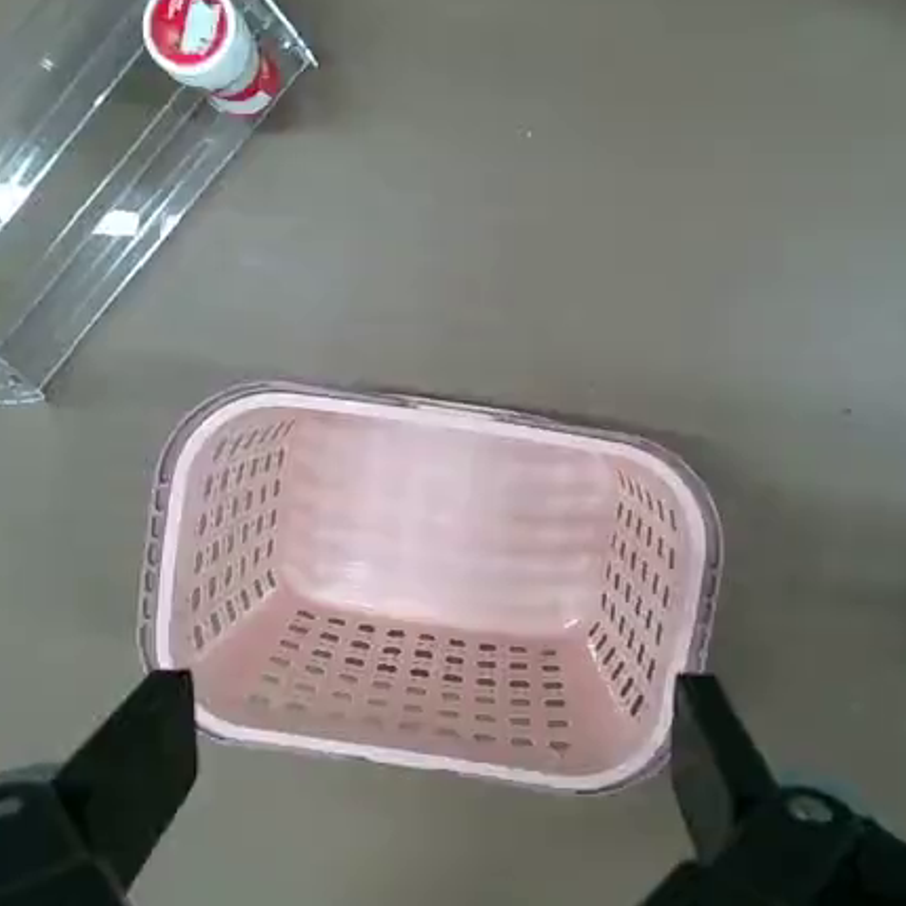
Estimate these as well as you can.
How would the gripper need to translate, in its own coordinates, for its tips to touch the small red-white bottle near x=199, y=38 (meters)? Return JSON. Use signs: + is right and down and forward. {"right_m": -0.155, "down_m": -0.224, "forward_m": 0.324}
